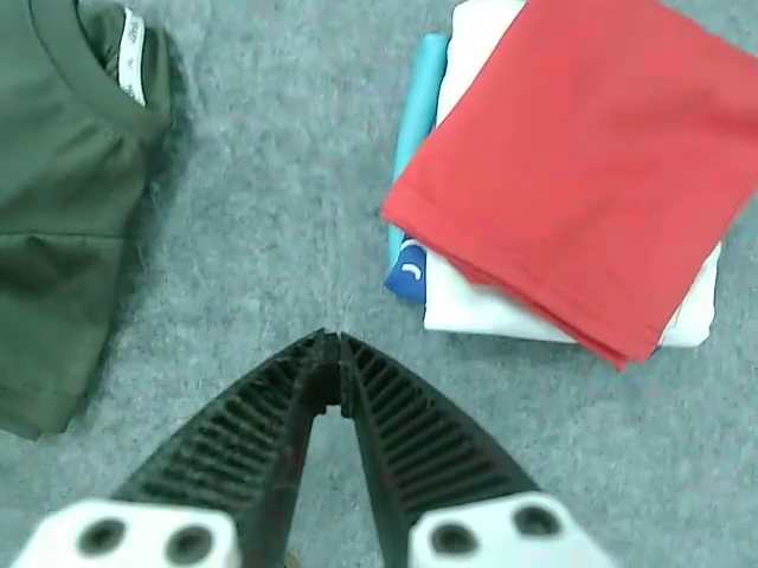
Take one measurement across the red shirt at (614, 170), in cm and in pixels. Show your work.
True size ≈ 14.0 cm
Opposite edges: (475, 83), (720, 237)
Apparent size = √((720 - 475)² + (237 - 83)²) = 289 px
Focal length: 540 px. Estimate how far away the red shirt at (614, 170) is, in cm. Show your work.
Depth = focal length × true size / apparent size = 540 × 14.0 / 289 = 26.2 cm
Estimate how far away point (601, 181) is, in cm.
26.4
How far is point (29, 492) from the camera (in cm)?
27.1
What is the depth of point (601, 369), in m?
0.33
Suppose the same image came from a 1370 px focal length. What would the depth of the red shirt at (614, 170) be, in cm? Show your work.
Depth = focal length × true size / apparent size = 1370 × 14.0 / 289 = 66.4 cm
